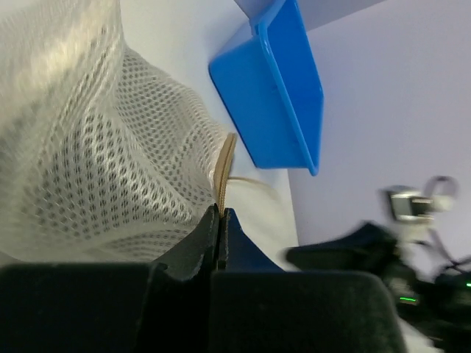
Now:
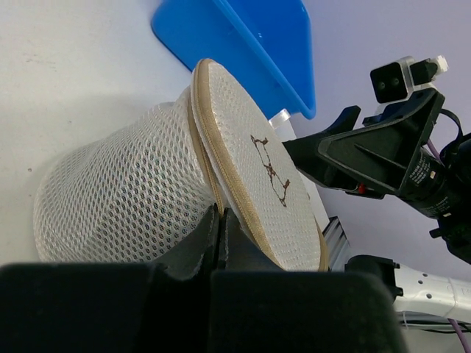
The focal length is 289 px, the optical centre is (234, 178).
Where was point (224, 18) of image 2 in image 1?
[271, 79]
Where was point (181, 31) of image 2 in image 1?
[232, 79]
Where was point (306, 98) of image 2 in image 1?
[314, 159]
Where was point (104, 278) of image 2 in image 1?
on the gripper
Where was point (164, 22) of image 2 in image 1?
[221, 68]
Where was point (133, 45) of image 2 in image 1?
[194, 77]
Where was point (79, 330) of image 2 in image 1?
on the gripper
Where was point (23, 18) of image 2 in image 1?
[132, 37]
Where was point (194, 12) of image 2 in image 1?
[249, 68]
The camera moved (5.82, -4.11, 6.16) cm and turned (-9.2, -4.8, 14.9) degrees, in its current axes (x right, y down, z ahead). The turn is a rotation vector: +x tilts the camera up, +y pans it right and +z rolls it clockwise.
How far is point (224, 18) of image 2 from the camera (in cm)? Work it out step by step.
In image 1: (271, 79)
Lens distortion: small
Corrected for the turn = (271, 79) rotated by (9.2, 4.8, -14.9) degrees = (264, 12)
Parallax in x = 264 - 224 = 40 px
Pixels from centre = 264 - 234 = 30 px
Depth = (focal length * move right - pixels from centre * move ahead) / parallax = (289 * 5.82 - 30 * 6.16) / 40 = (1681.98 - 184.8) / 40 = 1497.18 / 40 = 37.4 cm
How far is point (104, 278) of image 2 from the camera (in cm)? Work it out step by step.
In image 1: it moves with the camera, so can't triangulate
Depth by eye ≈ 3.3 cm
